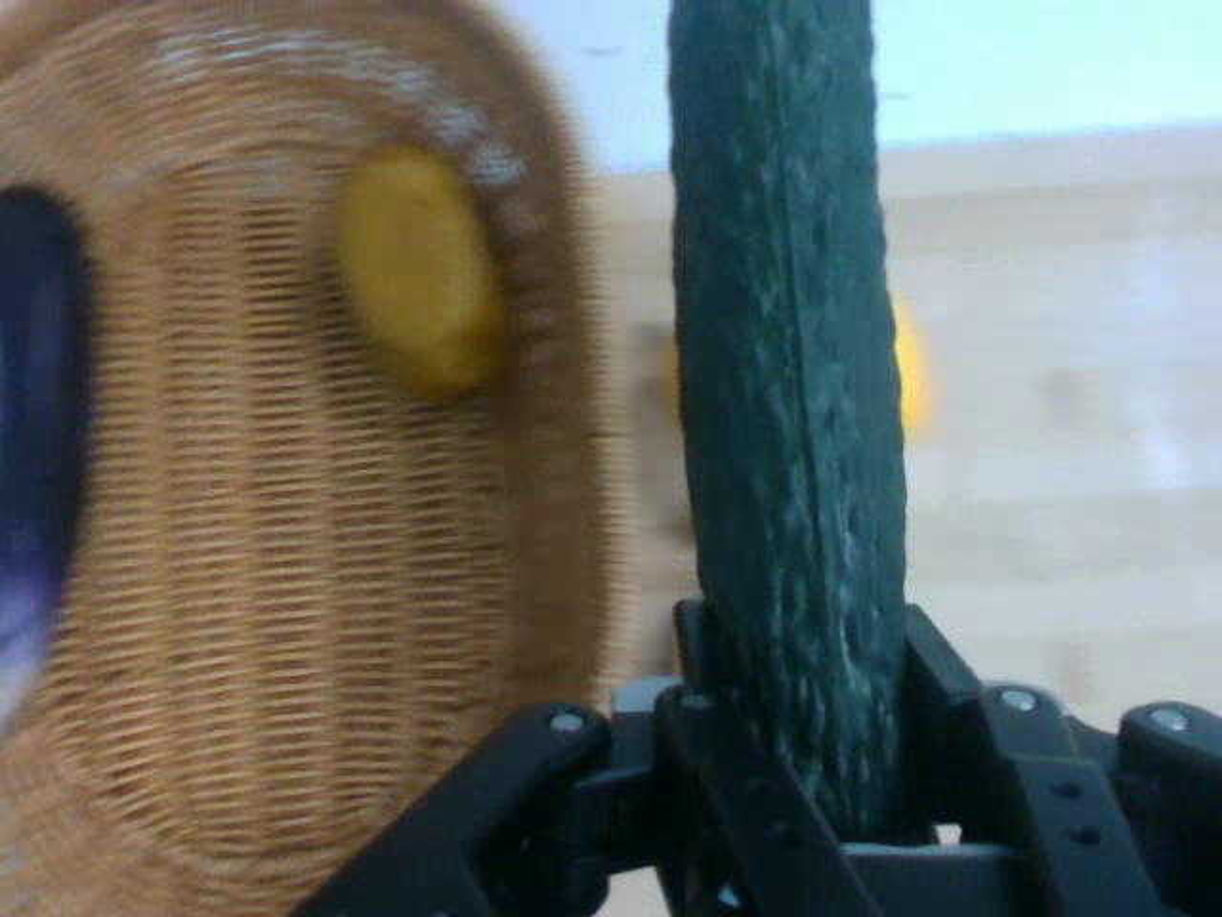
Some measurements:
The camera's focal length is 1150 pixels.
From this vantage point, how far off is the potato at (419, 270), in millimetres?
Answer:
379 millimetres
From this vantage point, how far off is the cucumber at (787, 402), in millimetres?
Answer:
150 millimetres
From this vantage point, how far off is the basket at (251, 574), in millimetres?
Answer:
416 millimetres
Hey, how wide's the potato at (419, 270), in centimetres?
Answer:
4.9 centimetres
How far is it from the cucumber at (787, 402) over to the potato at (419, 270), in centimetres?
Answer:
25.1 centimetres
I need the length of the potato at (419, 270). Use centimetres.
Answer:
8.9 centimetres
